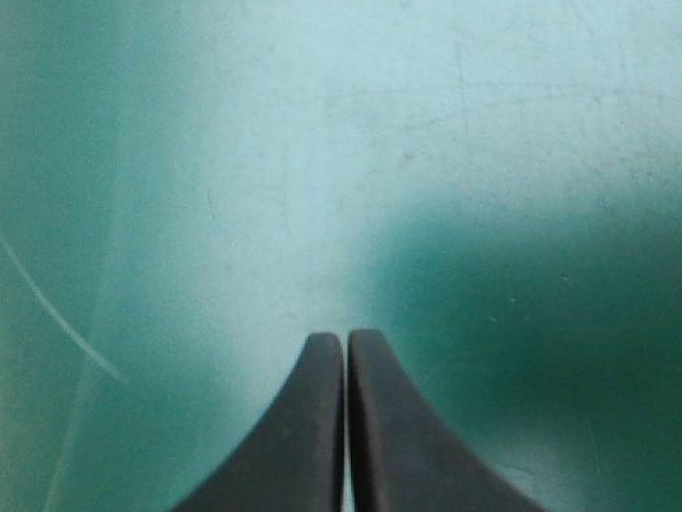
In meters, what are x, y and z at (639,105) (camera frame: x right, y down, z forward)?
(0.158, -0.080, 0.341)

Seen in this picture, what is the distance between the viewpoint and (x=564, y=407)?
0.298m

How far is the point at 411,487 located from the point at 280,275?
0.207 m

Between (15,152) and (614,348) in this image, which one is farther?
(614,348)

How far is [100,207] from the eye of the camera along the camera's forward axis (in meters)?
0.261

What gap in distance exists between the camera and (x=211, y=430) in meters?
0.258

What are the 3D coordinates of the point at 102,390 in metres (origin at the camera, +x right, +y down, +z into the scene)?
(-0.090, 0.051, 0.250)

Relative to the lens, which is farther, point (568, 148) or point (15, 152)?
point (568, 148)

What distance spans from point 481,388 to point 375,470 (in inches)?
8.78

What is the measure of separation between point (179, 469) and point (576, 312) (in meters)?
0.189

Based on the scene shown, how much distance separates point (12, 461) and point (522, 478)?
0.202 metres

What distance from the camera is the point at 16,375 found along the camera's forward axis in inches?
9.57

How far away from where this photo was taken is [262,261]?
0.900ft

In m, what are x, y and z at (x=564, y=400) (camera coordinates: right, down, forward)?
(0.101, 0.064, 0.299)

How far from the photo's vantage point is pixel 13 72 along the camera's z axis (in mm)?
261

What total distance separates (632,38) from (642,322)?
15.4 cm

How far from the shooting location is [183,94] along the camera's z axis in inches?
10.96

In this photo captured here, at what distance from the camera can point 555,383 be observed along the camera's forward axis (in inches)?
11.80

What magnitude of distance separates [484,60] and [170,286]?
0.189 meters

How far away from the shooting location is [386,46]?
1.012ft
